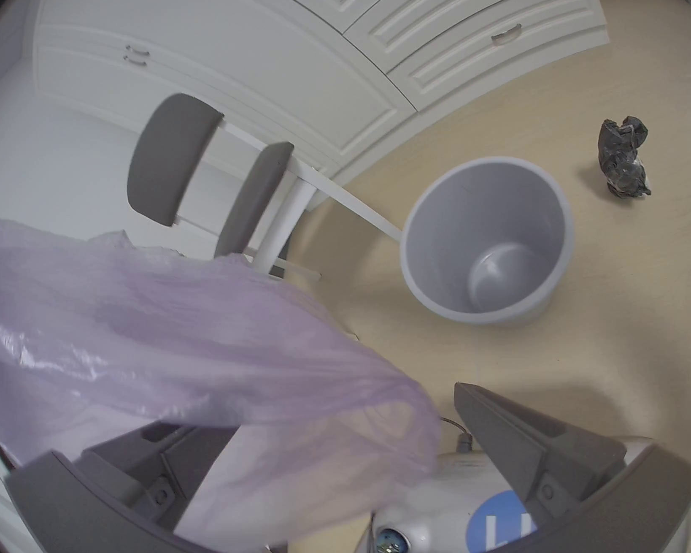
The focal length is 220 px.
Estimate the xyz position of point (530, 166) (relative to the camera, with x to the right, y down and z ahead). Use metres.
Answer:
(0.224, -0.135, 0.198)

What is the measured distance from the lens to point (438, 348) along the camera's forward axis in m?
0.466

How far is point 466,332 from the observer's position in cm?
42.7

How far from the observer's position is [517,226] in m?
0.326

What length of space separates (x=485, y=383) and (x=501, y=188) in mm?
359

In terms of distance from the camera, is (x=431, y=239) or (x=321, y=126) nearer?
(x=431, y=239)

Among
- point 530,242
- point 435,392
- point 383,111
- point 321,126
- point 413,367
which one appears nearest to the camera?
point 530,242

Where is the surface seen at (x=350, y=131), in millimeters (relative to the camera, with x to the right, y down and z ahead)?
(17, -559, 757)

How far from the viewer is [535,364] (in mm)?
300

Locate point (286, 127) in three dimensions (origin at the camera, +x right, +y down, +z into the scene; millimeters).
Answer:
(-232, -578, 741)

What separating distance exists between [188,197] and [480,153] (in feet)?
4.056

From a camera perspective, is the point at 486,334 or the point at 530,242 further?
the point at 486,334

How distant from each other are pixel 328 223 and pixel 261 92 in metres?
0.627

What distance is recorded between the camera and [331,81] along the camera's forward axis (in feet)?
1.874

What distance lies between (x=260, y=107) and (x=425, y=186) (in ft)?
2.153

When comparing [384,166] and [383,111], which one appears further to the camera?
[384,166]

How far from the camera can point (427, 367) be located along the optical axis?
469 millimetres

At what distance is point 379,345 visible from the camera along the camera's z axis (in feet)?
1.964

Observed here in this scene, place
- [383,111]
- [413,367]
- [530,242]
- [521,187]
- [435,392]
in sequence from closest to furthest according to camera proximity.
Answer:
[521,187] → [530,242] → [435,392] → [413,367] → [383,111]

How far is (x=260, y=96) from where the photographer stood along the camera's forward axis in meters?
0.613

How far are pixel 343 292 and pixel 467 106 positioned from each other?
814mm

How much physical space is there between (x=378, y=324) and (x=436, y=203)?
39.5 cm

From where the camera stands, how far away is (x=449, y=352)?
1.451ft
